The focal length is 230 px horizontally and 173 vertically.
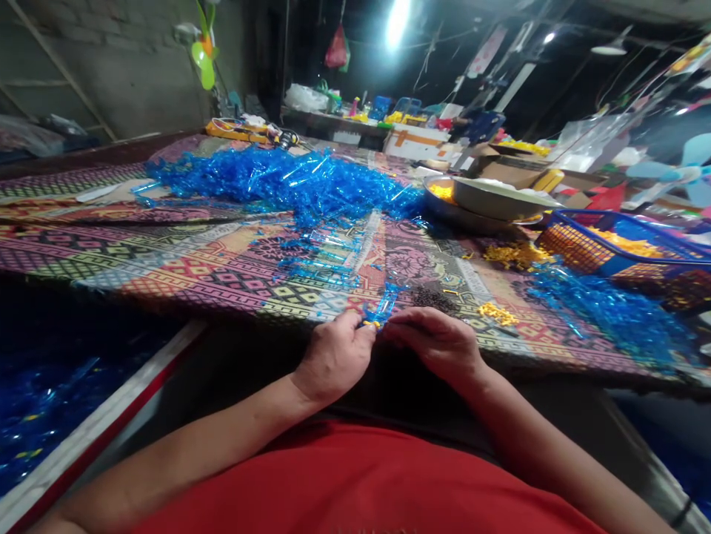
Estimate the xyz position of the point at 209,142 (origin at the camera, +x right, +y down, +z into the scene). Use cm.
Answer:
(-56.6, -63.7, 84.9)

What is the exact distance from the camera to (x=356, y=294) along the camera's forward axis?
400 mm

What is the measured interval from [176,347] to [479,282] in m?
0.59

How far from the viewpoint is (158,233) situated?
401 millimetres

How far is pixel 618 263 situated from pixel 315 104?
9.931 ft

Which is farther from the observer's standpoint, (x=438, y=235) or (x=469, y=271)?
(x=438, y=235)

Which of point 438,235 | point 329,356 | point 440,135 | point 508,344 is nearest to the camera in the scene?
point 329,356

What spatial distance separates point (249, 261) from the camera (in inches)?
15.67

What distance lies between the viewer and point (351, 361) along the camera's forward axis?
0.708 ft

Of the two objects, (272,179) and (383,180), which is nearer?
(272,179)

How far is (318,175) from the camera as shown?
0.62 meters

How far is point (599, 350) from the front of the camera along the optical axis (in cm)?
44.3

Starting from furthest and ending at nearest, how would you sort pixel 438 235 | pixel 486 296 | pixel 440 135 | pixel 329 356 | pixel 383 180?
pixel 440 135 > pixel 383 180 > pixel 438 235 > pixel 486 296 > pixel 329 356

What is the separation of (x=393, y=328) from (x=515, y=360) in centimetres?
24.4

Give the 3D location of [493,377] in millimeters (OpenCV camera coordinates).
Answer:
(137, 147, 251)

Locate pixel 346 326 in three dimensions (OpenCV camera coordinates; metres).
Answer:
(-0.010, 0.082, 0.243)

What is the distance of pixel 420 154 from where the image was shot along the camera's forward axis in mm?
2199

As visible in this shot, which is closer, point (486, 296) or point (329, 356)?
point (329, 356)

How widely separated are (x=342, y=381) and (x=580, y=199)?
1.13 meters

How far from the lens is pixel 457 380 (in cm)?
23.9

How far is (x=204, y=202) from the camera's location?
20.45 inches

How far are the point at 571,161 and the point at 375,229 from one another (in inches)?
50.60

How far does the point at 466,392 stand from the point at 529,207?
21.84 inches
